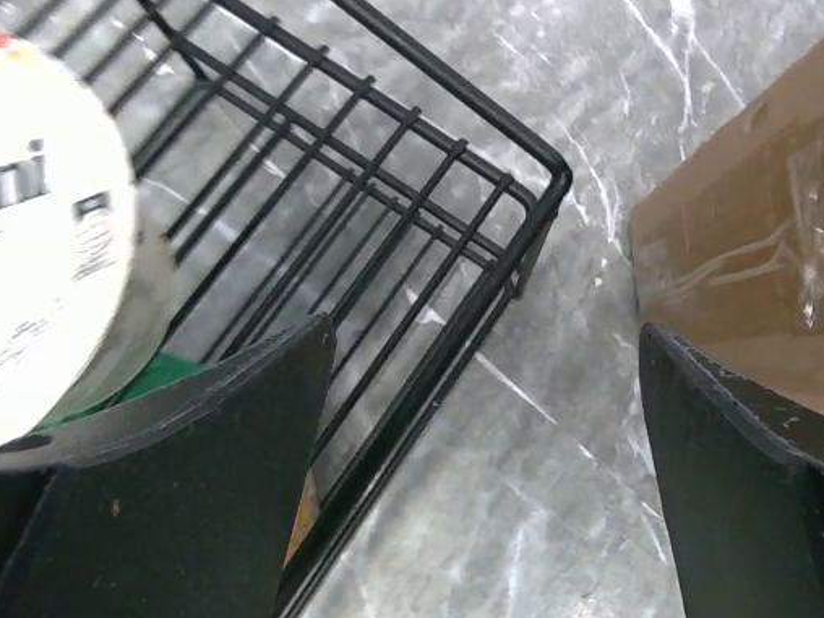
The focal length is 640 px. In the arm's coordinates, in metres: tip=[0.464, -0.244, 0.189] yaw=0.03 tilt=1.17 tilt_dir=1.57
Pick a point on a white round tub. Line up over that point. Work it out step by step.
White round tub: at (49, 257)
Where the gripper would land: (475, 393)
Offset right in the image ≈ -0.090 m
Offset up in the image ≈ 0.011 m
Image right, in the arm's axes = (cos(yaw), sin(yaw)) = (cos(0.03), sin(0.03)) = (1.000, 0.030)
Image up, in the arm's axes = (-sin(yaw), cos(yaw)) = (-0.030, 1.000)
Move = offset right · image right + offset up · image up = -0.090 · (1.000, 0.030) + 0.011 · (-0.030, 1.000) = (-0.090, 0.008) m
Goal = tip + move = (0.464, -0.244) + (-0.090, 0.008) = (0.374, -0.236) m
Distance to move = √((-0.090)² + 0.008²) = 0.090 m
Lined up already (within 0.02 m)? 0.090 ≥ 0.02, so no
